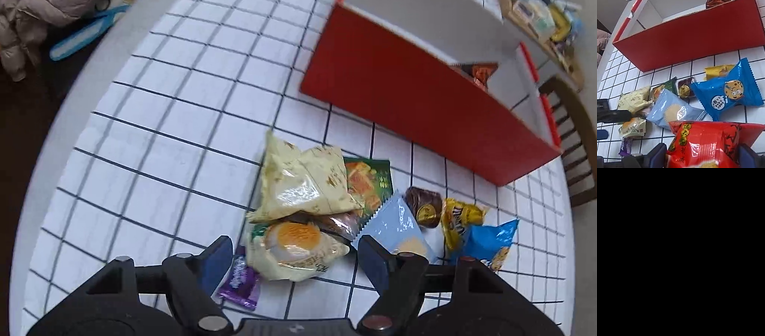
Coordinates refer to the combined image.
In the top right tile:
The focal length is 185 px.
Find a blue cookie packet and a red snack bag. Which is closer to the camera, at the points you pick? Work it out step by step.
Blue cookie packet: at (728, 94), depth: about 24.1 cm
Red snack bag: at (707, 158), depth: about 11.9 cm
Comparison: 11.9 < 24.1
Closer: red snack bag
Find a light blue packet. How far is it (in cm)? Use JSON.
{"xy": [673, 112], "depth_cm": 28.1}
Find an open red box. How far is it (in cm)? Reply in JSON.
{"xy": [697, 37], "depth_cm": 29.5}
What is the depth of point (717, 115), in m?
0.26
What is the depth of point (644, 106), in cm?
31.2
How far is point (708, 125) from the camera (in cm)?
13.5
